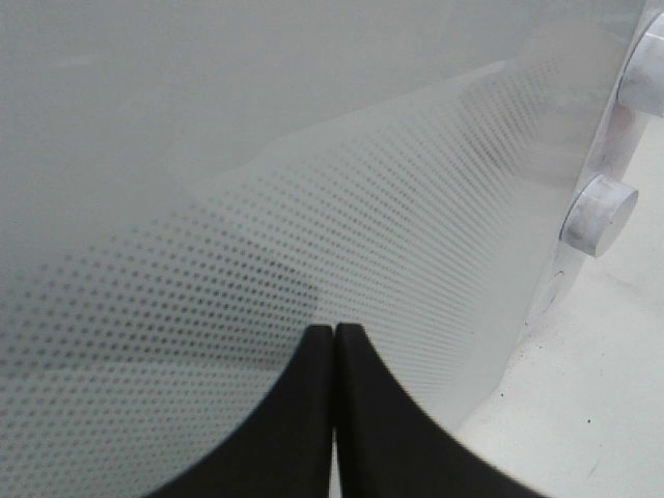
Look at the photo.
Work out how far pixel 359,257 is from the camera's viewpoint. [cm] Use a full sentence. The distance from the camera to pixel 359,257 is 14.7 centimeters.
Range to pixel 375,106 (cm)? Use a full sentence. Pixel 375,106 has a depth from the camera of 12.6 centimeters.
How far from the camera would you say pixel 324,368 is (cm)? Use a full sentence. Relative to the camera, pixel 324,368 sits at a depth of 9.4 centimeters.
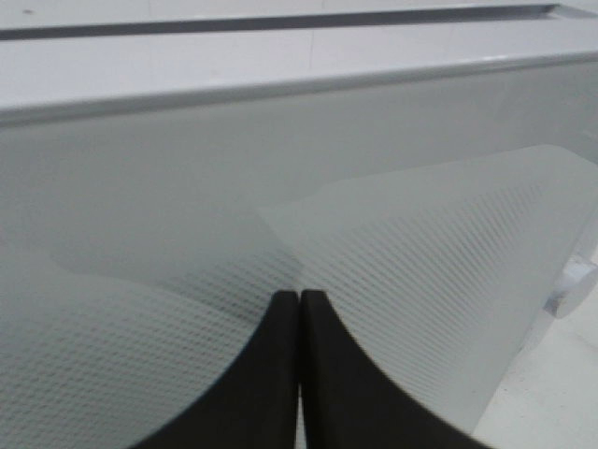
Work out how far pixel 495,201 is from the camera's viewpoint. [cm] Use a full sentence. The distance from the camera to pixel 495,201 is 14.9 centimeters.
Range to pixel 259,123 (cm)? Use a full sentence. Pixel 259,123 has a depth from the camera of 9.5 centimeters.
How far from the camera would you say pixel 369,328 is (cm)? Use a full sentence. Relative to the camera, pixel 369,328 sits at a depth of 15.3 centimeters.
